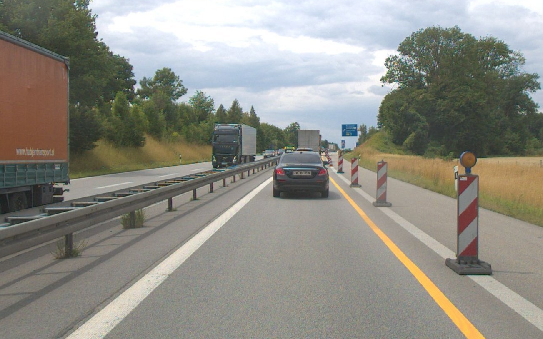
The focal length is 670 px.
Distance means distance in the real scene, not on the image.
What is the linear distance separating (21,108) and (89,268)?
22.9 feet

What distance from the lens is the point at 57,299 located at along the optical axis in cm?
724

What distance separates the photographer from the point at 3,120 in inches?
562

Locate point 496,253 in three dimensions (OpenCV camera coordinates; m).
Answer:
(3.44, 1.22, 10.15)

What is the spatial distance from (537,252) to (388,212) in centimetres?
651

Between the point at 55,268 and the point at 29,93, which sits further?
the point at 29,93

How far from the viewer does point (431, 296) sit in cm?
704

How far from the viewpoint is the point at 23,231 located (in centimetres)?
791

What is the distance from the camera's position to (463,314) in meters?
6.32

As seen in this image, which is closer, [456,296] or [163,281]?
[456,296]

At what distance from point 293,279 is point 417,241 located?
3.86m

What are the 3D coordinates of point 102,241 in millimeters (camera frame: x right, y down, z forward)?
(-3115, 1262, 12677)

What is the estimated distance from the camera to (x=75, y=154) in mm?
18606

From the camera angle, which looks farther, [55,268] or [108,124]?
[108,124]

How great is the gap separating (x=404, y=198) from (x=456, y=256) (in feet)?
38.4

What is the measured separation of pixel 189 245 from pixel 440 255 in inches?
156

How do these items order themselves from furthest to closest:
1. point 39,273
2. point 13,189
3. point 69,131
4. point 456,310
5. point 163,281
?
point 69,131
point 13,189
point 39,273
point 163,281
point 456,310

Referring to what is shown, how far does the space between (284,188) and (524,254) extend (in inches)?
440

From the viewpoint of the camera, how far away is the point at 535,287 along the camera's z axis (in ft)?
24.5

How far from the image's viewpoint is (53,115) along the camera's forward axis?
1701 cm

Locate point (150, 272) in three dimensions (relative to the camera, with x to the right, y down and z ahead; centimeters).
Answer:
(-149, 122, 846)

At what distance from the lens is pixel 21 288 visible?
834 cm

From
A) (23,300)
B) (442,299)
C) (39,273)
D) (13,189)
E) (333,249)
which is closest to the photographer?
(442,299)
